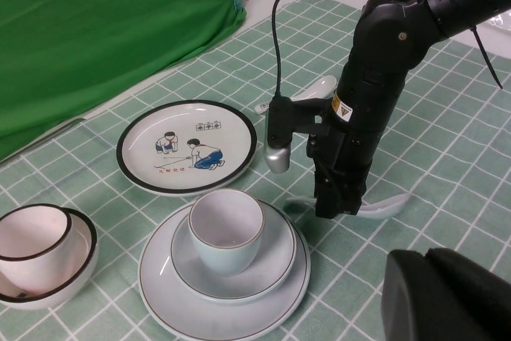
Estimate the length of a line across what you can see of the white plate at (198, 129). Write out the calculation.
True size ~ 18.5 cm
Opposite edges: (116, 151), (255, 145)
Size in pixels = sqrt((255 - 116)**2 + (151 - 145)**2) = 139 px
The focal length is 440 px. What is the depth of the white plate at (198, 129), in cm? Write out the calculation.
Distance = focal length * true size / size in pixels = 440 * 18.5 / 139 = 58.6 cm
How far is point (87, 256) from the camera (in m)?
0.436
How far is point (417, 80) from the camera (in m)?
0.721
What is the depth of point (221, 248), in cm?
39.1
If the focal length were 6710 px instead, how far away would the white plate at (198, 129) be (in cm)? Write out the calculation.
Distance = focal length * true size / size in pixels = 6710 * 18.5 / 139 = 893.1 cm
